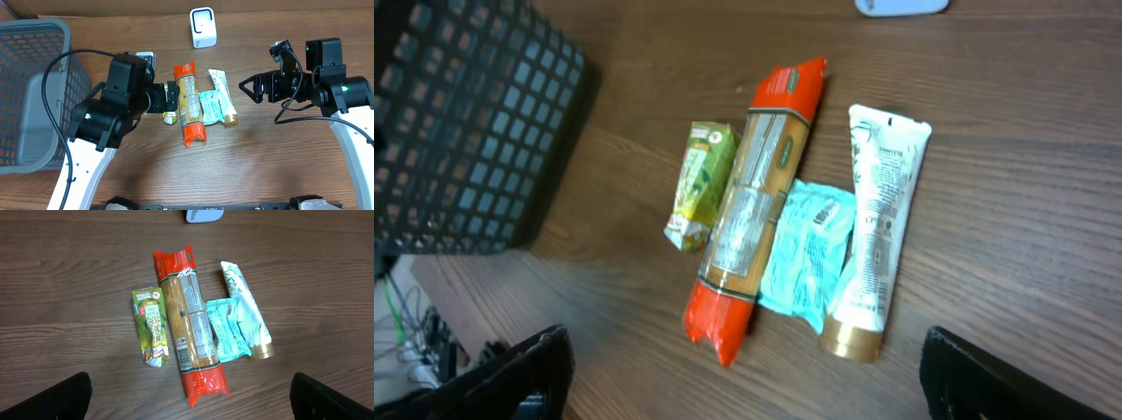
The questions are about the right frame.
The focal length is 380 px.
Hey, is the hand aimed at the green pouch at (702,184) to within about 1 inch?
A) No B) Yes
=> A
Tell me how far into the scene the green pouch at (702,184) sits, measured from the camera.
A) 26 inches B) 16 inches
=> B
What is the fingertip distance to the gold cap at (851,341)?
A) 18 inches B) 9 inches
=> B
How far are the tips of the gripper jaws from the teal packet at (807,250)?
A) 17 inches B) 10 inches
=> B
